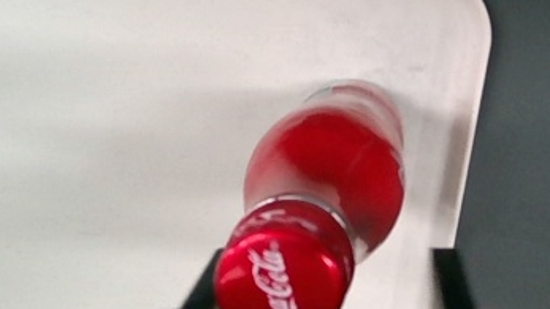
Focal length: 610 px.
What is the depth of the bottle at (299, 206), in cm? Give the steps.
Physical size: about 4.5 cm
Opposite edges: (245, 179), (377, 245)
Size in pixels = sqrt((377 - 245)^2 + (245 - 179)^2) = 148 px
Depth = focal length * physical size / size in pixels = 610 * 4.5 / 148 = 18.5 cm
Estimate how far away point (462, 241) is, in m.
0.314
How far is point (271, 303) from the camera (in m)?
0.125
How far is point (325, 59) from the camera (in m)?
0.302
